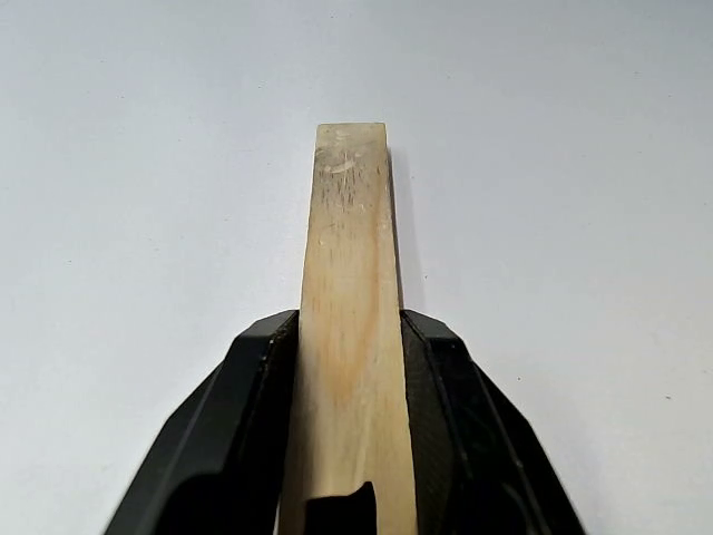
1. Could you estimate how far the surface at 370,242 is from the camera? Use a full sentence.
From the lens, the surface at 370,242 is about 10.7 cm away.
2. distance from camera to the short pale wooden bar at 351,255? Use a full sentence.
By my estimate, the short pale wooden bar at 351,255 is 10.5 cm from the camera.
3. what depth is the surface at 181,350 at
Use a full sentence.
The camera sees the surface at 181,350 at a depth of 10.2 cm.
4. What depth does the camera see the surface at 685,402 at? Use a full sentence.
The distance between the lens and the surface at 685,402 is 9.6 cm.
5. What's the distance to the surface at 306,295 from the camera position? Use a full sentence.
In this image, the depth of the surface at 306,295 is roughly 9.8 cm.
